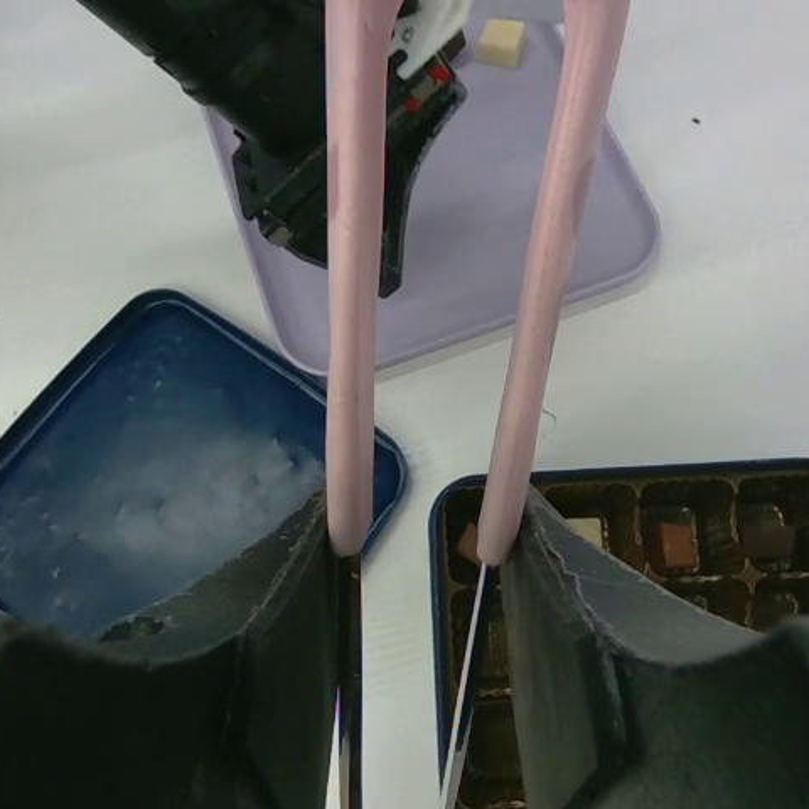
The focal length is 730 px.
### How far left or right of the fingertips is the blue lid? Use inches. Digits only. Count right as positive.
-5.5

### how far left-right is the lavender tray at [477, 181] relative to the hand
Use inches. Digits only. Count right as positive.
1.1

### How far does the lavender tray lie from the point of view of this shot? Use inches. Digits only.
16.7

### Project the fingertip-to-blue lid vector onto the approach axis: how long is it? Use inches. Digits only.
5.4

